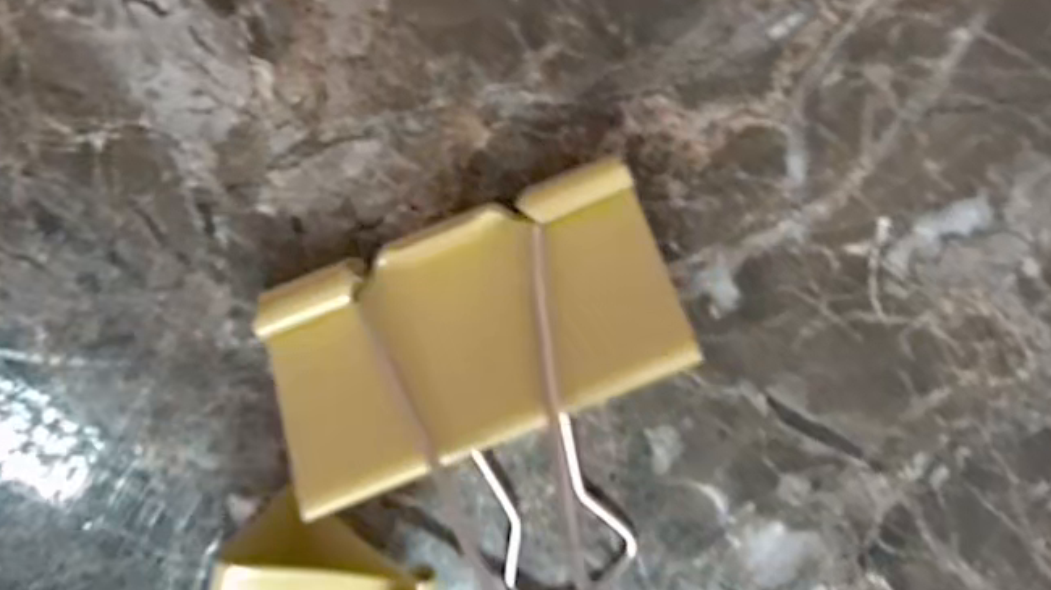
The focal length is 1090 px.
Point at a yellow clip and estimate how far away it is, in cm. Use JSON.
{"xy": [408, 345], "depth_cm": 13.3}
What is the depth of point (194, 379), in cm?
14.5
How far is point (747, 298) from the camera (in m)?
0.148
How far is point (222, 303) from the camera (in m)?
0.142
